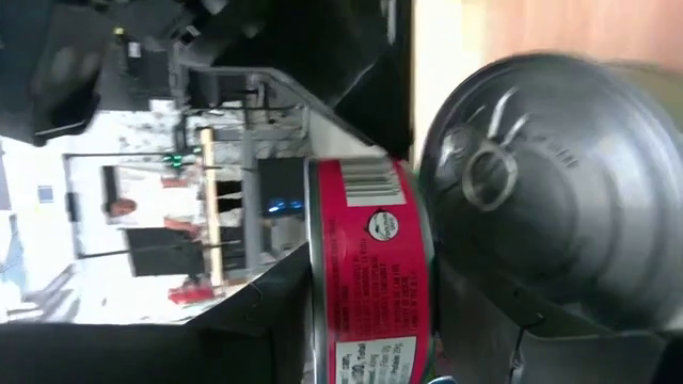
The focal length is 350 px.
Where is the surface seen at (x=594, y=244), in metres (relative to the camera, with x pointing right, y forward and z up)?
(0.058, 0.079, -0.012)

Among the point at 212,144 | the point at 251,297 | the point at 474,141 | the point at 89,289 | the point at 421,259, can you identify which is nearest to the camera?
the point at 251,297

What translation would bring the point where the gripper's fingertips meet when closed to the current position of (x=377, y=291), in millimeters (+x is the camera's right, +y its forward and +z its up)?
(-2, -25, -5)

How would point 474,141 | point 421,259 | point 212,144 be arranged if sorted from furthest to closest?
point 212,144 > point 474,141 > point 421,259

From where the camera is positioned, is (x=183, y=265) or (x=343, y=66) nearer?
(x=343, y=66)

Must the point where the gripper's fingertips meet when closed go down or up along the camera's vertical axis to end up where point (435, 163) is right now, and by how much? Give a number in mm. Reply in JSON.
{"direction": "up", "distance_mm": 30}

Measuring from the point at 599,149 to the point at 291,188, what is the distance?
2.698 m

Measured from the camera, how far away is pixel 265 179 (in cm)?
265.0

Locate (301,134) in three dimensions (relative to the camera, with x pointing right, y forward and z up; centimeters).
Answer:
(-38.8, 313.9, 54.4)

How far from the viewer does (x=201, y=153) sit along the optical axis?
2.961 meters

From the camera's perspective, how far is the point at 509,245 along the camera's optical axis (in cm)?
10.2

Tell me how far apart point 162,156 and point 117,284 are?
1.380 m

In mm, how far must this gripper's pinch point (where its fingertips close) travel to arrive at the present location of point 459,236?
33

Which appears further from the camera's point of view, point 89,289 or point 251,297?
point 89,289

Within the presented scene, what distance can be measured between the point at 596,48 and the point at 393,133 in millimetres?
90

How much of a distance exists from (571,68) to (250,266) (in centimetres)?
295.4

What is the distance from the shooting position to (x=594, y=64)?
7.4cm

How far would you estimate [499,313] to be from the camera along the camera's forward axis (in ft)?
0.217

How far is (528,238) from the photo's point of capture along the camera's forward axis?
95mm

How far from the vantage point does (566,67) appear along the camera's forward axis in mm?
79

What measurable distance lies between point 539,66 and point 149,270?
3.743 m

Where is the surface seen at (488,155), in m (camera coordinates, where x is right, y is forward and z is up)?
(0.044, 0.104, 0.012)

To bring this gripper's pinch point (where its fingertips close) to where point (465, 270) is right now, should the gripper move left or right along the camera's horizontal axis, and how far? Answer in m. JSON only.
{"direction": "right", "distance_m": 0.019}

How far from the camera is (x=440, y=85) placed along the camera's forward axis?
0.211 meters

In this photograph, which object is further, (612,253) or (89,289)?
(89,289)

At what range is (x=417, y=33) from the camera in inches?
8.89

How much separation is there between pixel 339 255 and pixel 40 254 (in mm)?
4208
